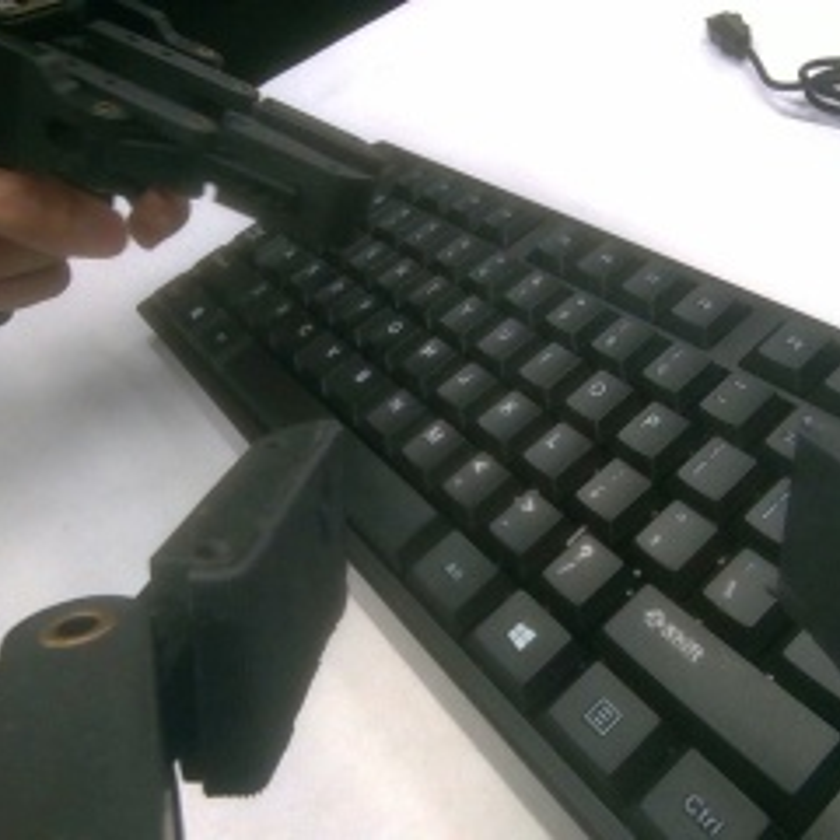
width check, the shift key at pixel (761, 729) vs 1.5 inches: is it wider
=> No
